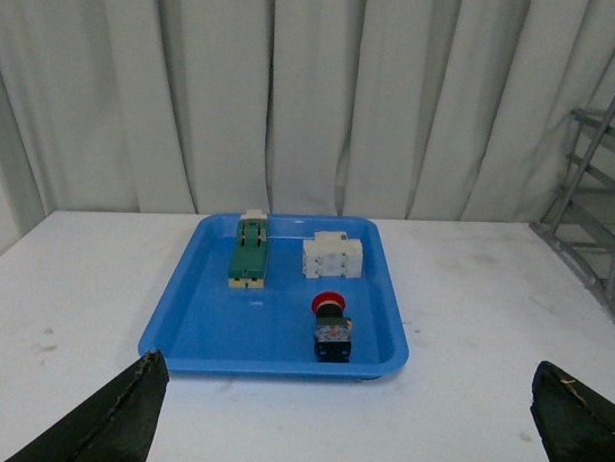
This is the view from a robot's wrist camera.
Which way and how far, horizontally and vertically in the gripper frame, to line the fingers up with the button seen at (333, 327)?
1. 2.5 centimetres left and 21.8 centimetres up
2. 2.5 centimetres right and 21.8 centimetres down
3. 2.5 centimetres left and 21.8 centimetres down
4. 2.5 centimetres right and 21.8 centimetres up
2.
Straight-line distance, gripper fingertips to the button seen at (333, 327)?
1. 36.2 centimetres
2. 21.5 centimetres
1.
